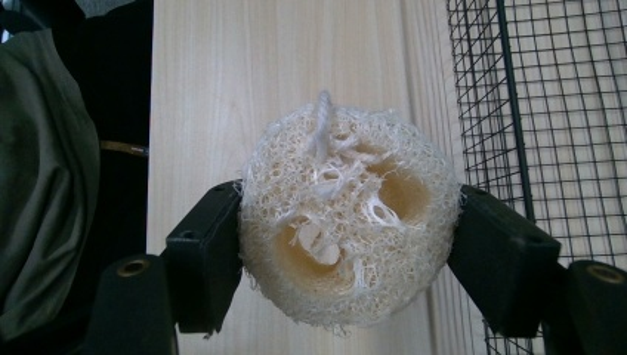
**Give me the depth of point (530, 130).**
About 24.0 centimetres.

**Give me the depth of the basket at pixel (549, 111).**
About 24.1 centimetres.

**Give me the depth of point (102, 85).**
About 36.2 centimetres.

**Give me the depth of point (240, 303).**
About 23.5 centimetres.

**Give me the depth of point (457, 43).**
About 25.3 centimetres.

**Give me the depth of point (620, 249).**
About 22.3 centimetres.

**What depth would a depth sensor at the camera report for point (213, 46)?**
About 26.8 centimetres.

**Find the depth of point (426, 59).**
About 25.4 centimetres.

